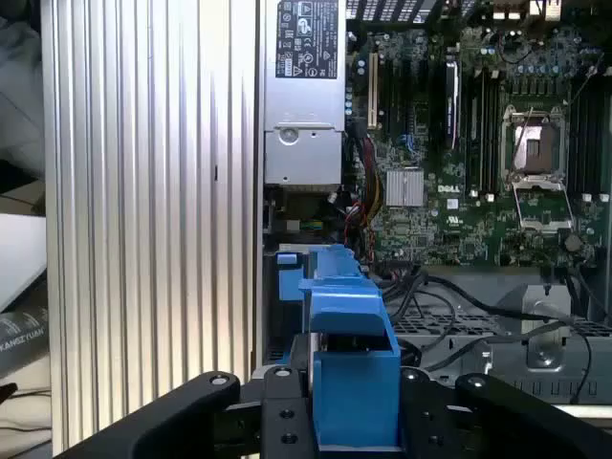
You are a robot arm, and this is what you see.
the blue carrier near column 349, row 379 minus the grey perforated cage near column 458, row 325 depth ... -319 millimetres
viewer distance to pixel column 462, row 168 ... 450 millimetres
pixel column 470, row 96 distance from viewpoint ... 432 millimetres
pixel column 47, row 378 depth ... 585 millimetres
